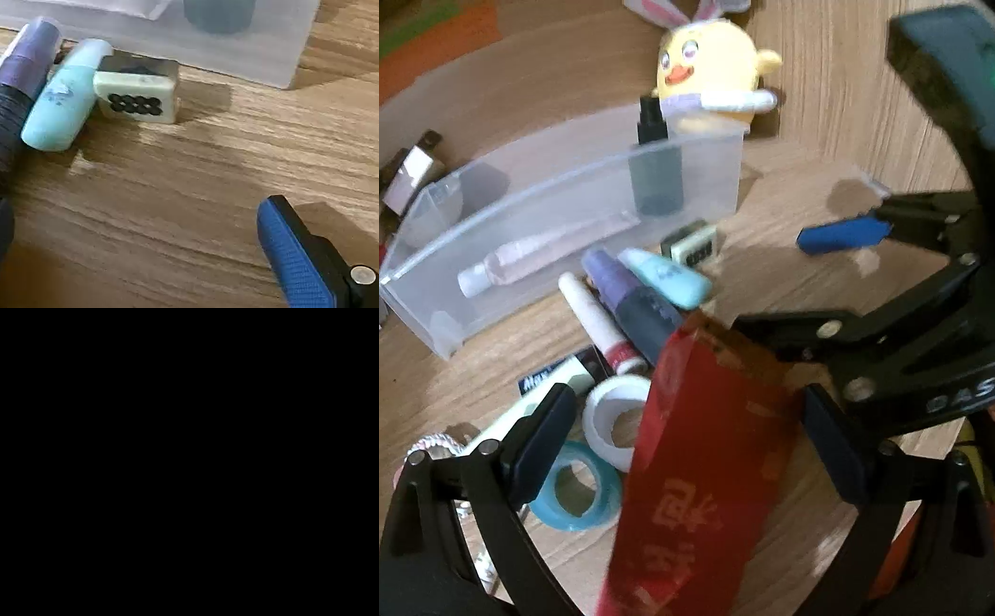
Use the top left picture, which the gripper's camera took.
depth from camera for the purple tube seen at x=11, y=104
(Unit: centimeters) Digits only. 13.3
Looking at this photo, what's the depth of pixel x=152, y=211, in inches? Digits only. 5.5
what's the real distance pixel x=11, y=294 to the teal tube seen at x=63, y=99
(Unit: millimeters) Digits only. 80
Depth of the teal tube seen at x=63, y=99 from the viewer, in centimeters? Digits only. 13.8
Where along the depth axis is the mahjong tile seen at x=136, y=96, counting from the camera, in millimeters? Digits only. 147
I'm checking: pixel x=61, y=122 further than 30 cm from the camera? No.
